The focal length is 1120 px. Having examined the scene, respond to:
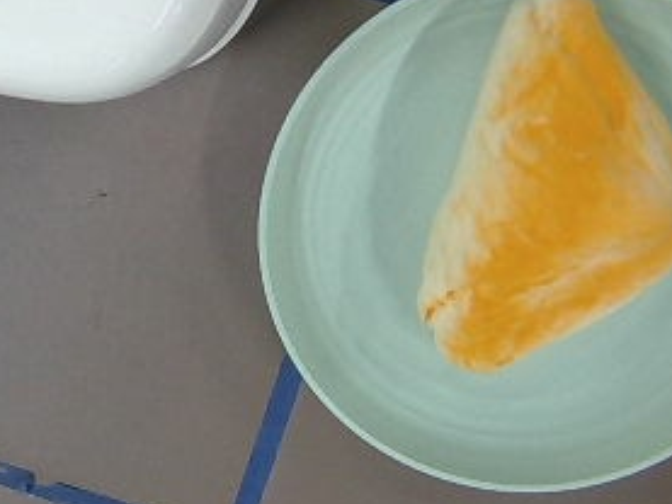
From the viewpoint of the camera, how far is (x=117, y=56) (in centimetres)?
27.1

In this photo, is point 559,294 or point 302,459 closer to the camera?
point 559,294

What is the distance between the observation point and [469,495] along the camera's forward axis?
0.468 m

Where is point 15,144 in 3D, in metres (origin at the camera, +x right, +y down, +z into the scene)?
(-0.126, -0.042, 0.431)

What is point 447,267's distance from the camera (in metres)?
0.412

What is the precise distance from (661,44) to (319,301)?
0.515ft

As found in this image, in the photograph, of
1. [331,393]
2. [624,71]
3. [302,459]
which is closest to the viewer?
[624,71]

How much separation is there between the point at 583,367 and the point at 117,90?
0.243 meters

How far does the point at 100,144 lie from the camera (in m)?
0.431

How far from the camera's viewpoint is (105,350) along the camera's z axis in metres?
0.452

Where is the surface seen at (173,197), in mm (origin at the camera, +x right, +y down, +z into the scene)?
(-64, -21, 437)

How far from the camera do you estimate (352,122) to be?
423mm

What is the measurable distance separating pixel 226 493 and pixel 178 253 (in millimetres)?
103

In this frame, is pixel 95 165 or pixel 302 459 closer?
pixel 95 165

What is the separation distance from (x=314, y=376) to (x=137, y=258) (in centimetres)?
8.4

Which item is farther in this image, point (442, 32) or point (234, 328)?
point (234, 328)

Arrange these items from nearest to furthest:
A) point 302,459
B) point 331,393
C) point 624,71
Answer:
point 624,71, point 331,393, point 302,459

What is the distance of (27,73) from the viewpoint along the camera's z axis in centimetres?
27.2

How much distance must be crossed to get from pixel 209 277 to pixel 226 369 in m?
0.039

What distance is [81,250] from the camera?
17.39 inches

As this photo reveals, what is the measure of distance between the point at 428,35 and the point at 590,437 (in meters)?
0.168

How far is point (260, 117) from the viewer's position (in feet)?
1.409

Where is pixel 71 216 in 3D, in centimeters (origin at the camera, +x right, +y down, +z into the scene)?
(-10.5, -1.4, 43.8)
